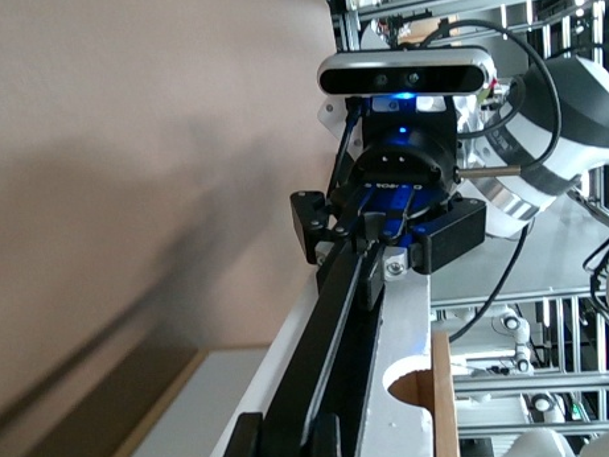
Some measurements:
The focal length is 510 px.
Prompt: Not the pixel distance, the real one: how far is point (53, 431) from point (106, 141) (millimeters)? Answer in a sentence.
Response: The Euclidean distance from point (53, 431) to point (106, 141) measures 187 mm.

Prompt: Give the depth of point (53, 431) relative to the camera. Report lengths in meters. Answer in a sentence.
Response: Point (53, 431) lies at roughly 0.276 m from the camera.

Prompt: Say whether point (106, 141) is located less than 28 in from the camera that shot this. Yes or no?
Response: Yes.

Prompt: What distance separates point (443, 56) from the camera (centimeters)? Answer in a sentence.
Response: Seen from the camera, point (443, 56) lies at a depth of 30.1 cm.

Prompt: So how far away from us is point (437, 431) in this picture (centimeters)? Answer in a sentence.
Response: The depth of point (437, 431) is 30.1 cm.

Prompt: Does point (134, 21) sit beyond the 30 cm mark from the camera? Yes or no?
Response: Yes.

